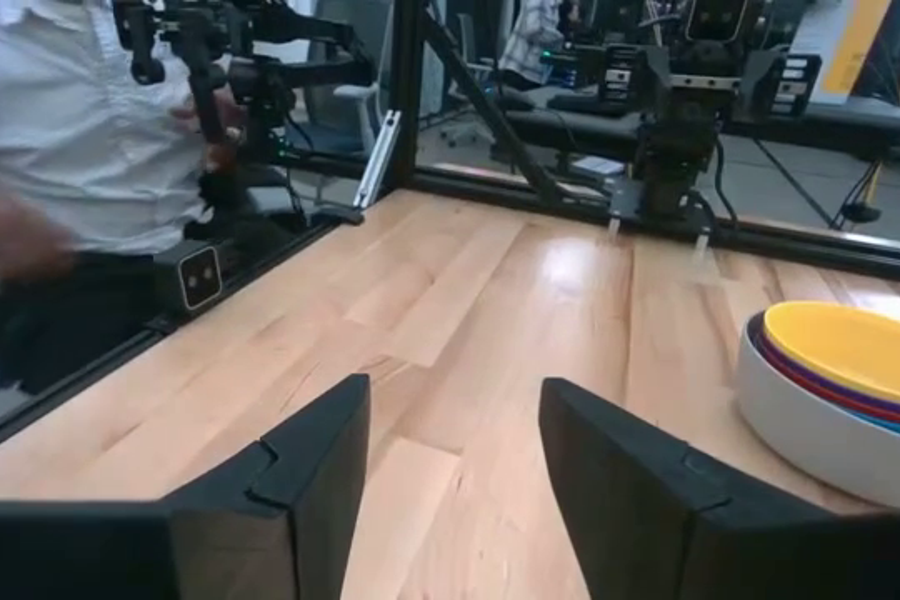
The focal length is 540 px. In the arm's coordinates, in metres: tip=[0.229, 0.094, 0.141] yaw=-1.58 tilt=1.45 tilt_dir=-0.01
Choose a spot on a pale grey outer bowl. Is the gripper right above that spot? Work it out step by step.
Pale grey outer bowl: pixel (820, 437)
Going straight down, the gripper lands: below the image
Error right in the image ≈ 0.234 m
Error up in the image ≈ 0.153 m
Image right, in the arm's axes = (cos(yaw), sin(yaw)) = (cos(-1.58), sin(-1.58)) = (-0.009, -1.000)
Image up, in the arm's axes = (-sin(yaw), cos(yaw)) = (1.000, -0.009)
Move = error right × image right + error up × image up = 0.234 × (-0.009, -1.000) + 0.153 × (1.000, -0.009) = (0.151, -0.235) m
New position = tip + move = (0.229, 0.094) + (0.151, -0.235) = (0.380, -0.141) m
Distance to move = √(0.151² + (-0.235)²) = 0.279 m
Lined up (within 0.02 m)? 0.279 ≥ 0.02, so no
